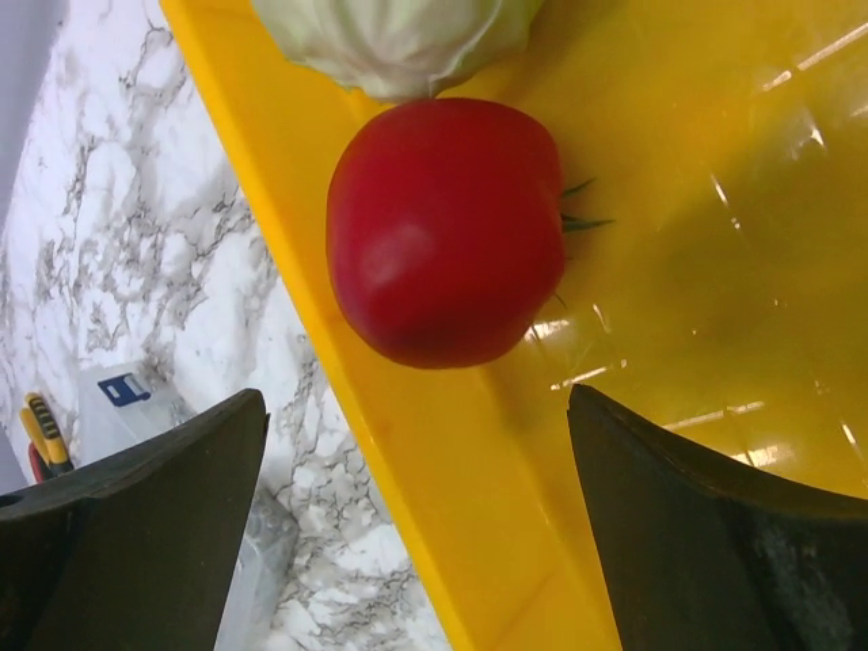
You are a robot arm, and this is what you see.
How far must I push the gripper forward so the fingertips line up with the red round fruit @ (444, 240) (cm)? The red round fruit @ (444, 240) is 1.9 centimetres ahead.
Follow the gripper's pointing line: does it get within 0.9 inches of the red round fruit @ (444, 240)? No.
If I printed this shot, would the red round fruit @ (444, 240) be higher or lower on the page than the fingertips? In the shot, the red round fruit @ (444, 240) appears higher than the fingertips.
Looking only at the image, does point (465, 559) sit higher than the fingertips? No.
